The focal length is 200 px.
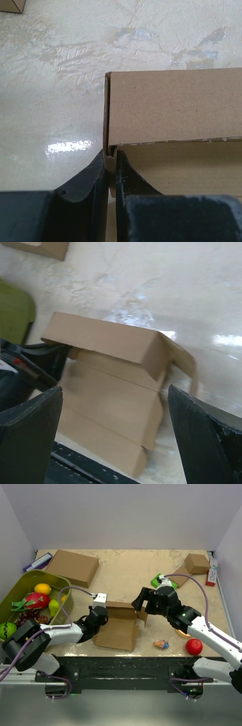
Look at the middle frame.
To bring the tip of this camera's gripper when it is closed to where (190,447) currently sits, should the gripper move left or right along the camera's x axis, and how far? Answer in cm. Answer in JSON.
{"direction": "right", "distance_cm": 4.2}

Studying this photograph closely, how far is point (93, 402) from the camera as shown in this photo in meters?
0.36

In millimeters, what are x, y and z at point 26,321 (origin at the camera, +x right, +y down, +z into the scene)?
(-216, -94, 448)

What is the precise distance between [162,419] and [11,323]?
0.36 meters

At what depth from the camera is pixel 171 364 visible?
304 millimetres

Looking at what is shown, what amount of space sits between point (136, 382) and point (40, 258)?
38.1 centimetres

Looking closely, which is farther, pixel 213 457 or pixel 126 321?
pixel 126 321

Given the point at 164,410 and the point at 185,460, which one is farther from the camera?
the point at 164,410

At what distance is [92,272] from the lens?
1.265 feet

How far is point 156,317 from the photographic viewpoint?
31.9cm

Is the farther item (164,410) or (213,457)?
(164,410)

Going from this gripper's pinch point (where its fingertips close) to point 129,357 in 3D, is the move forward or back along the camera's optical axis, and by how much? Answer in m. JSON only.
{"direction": "forward", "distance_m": 0.079}

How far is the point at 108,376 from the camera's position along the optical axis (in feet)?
1.15

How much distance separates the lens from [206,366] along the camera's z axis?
281 mm

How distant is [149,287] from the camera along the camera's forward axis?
0.33m

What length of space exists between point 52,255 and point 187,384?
0.36m

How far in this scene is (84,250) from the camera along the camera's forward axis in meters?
0.40

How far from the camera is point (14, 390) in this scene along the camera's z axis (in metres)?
0.26

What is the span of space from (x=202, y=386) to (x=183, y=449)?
186 millimetres

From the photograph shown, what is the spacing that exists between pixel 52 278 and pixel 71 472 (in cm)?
42.0

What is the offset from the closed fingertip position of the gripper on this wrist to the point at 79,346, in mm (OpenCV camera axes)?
(-50, -42, 112)

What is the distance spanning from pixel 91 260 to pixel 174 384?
11.17 inches

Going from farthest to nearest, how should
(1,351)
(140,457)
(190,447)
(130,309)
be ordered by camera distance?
(130,309)
(140,457)
(1,351)
(190,447)

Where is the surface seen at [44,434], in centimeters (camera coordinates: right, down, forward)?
(-4.4, 4.1, 11.1)

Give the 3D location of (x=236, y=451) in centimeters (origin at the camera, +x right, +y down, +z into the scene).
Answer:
(3.8, 2.9, 6.5)

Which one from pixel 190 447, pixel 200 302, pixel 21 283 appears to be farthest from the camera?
pixel 21 283

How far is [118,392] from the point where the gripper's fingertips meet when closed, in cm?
19.3
